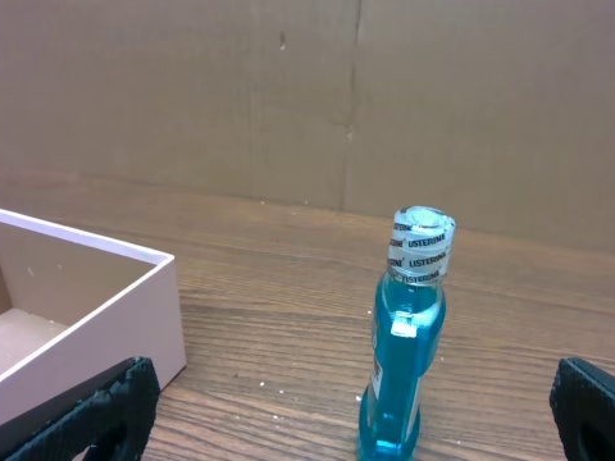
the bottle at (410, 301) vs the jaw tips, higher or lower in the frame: higher
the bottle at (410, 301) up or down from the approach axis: down
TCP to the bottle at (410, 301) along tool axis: 0.100 m
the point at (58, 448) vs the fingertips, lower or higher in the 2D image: lower
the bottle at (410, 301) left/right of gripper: right
